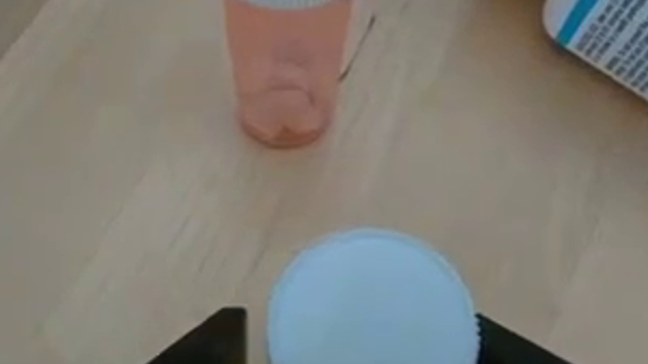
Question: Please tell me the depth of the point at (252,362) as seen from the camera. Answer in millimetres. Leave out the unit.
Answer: 139

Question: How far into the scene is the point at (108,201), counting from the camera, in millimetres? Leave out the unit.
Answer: 151

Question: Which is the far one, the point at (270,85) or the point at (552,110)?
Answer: point at (552,110)

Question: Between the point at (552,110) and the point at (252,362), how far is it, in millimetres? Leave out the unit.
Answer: 91

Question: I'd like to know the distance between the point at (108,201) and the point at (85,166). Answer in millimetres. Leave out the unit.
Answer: 10

